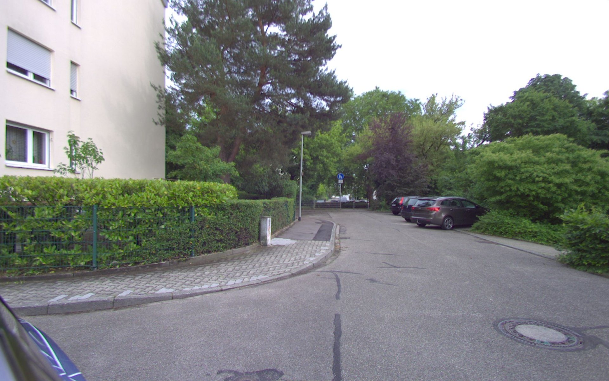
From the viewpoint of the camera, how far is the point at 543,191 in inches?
480

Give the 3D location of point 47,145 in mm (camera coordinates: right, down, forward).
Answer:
(-8897, -1499, 11142)

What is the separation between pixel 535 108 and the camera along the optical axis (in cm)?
2784

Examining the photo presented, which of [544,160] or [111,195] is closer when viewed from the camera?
[111,195]

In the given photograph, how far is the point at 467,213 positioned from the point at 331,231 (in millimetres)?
6796

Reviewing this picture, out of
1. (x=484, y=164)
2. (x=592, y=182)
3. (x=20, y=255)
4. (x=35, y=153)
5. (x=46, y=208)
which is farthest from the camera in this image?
(x=484, y=164)

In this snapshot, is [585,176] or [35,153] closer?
[35,153]

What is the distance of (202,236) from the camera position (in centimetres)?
663

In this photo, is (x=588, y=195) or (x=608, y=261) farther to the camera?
(x=588, y=195)

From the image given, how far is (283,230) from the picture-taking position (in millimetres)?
11893

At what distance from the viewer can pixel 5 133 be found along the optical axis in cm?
1005

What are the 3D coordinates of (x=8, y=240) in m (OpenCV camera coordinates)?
(-5.11, 0.88, 5.55)

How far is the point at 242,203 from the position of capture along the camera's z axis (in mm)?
7383

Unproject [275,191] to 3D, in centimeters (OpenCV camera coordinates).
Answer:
(-140, 11, 1819)

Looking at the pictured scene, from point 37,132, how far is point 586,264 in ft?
52.8

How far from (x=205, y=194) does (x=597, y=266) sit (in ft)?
27.8

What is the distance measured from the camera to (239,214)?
7395 mm

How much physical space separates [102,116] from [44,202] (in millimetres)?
8490

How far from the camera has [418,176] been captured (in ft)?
90.2

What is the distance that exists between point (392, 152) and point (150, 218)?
25.0 m

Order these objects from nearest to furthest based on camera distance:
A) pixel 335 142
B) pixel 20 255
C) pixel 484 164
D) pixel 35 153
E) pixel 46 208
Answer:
pixel 46 208 → pixel 20 255 → pixel 35 153 → pixel 484 164 → pixel 335 142

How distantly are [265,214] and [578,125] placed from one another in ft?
97.2

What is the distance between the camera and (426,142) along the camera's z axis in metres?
30.9
